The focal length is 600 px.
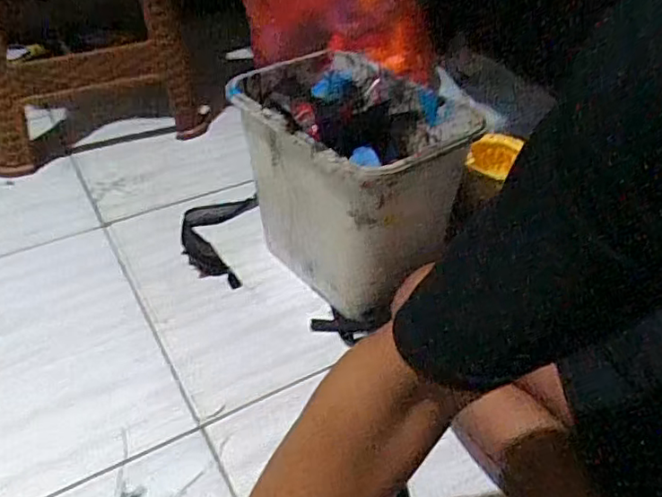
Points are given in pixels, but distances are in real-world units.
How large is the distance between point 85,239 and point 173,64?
15.60 inches

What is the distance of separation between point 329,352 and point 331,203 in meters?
0.18

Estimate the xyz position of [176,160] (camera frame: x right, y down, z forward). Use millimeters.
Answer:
(-256, -146, 996)

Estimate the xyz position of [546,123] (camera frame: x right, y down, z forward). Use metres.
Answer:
(0.312, -0.181, 0.872)

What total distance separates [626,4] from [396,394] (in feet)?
2.46

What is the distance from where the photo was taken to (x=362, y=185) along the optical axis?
0.58 m

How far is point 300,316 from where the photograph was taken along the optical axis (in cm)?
74.4

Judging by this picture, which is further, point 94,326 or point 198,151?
point 198,151

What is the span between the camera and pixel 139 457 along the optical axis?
1.969ft

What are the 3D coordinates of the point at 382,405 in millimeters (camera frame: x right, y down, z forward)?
(31, 94, 361)

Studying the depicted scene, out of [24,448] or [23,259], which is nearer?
[24,448]

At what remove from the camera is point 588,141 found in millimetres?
886

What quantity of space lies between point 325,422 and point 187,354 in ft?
1.20

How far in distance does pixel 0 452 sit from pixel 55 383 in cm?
8.9

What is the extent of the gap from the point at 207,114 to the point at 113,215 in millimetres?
306

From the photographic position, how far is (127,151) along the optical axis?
3.369 ft

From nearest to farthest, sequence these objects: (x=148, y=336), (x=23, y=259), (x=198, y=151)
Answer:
(x=148, y=336) → (x=23, y=259) → (x=198, y=151)

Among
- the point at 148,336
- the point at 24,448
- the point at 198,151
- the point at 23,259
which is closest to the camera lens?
the point at 24,448

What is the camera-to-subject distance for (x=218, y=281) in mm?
786

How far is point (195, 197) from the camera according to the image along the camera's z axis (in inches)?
36.26

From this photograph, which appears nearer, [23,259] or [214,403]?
[214,403]

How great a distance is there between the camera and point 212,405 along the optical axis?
648mm

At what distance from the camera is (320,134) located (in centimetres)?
67.7
